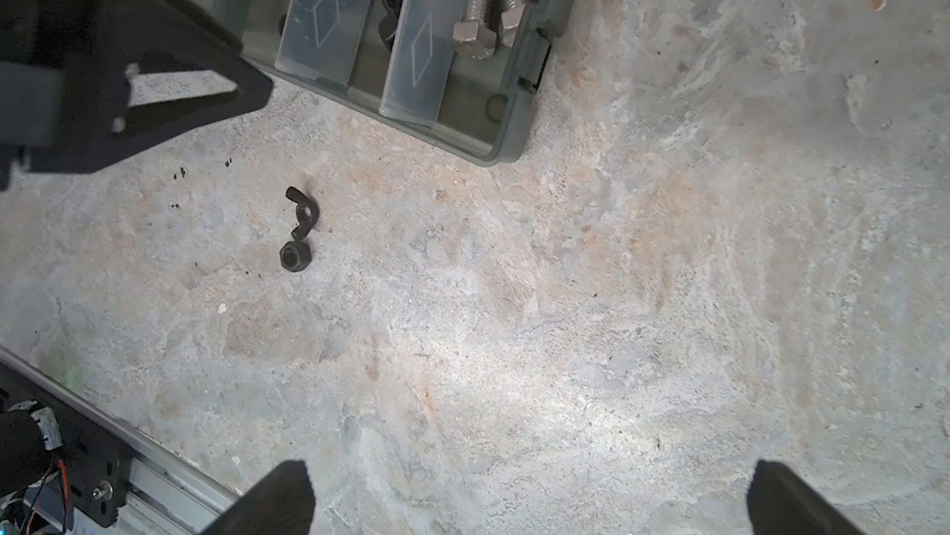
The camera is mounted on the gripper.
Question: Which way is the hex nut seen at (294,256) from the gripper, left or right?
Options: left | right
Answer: left

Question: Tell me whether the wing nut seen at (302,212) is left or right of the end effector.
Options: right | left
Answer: left

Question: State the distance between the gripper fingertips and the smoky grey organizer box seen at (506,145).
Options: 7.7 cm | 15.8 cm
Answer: 15.8 cm

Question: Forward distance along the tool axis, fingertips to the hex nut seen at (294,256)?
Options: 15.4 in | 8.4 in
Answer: 8.4 in

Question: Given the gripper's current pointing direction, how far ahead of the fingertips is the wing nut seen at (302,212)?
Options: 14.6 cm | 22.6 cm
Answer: 22.6 cm

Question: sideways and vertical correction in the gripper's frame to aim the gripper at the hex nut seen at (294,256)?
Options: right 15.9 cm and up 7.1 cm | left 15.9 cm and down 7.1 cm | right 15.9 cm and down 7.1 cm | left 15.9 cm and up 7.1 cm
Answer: left 15.9 cm and down 7.1 cm

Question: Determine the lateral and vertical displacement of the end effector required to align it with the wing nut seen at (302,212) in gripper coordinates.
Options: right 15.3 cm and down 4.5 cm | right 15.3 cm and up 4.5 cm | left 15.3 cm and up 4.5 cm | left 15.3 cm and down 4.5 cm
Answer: left 15.3 cm and down 4.5 cm

